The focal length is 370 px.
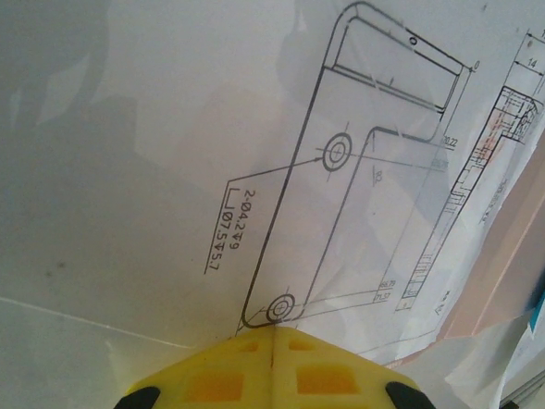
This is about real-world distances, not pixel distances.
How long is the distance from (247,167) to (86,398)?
0.052m

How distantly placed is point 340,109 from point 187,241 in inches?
1.54

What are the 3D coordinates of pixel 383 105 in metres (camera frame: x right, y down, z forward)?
(0.024, -0.021, 0.079)

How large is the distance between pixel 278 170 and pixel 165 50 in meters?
0.029

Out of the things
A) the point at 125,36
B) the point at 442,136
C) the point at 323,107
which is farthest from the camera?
the point at 442,136

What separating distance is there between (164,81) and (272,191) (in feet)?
0.095

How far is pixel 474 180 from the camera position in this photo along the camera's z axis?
116 mm

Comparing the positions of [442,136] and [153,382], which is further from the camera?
[442,136]

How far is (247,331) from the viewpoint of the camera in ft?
0.278

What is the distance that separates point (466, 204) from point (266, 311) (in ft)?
0.253

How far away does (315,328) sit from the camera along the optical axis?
0.099 metres

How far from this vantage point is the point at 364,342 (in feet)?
0.385

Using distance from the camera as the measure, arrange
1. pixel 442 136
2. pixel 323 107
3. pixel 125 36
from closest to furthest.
1. pixel 125 36
2. pixel 323 107
3. pixel 442 136

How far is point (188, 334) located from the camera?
7.4cm

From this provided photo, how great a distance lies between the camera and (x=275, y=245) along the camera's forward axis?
0.078m

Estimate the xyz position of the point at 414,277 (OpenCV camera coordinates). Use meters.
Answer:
(0.046, 0.024, 0.118)

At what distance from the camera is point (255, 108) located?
62 millimetres

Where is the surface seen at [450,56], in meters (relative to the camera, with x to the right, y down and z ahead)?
(0.041, -0.034, 0.084)

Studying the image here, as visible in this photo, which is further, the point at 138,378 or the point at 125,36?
the point at 138,378

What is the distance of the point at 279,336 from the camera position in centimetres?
8.4

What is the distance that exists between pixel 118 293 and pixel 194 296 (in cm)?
1.5

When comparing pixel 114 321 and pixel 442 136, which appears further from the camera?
pixel 442 136

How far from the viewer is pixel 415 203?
0.103 meters
